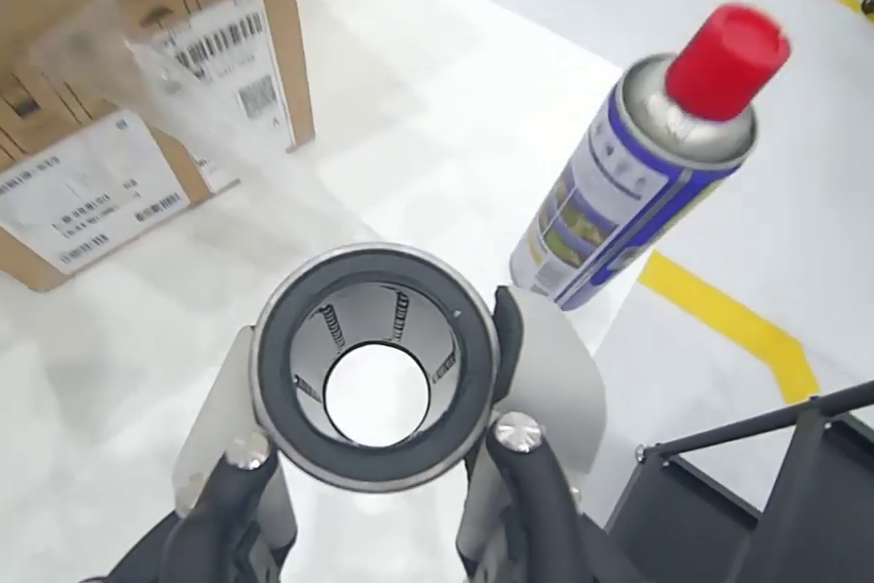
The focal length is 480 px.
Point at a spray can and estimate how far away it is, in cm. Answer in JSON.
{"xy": [674, 127], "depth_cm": 18.1}
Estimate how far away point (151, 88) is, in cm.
24.8
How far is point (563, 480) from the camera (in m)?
0.076
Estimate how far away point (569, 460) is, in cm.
8.5
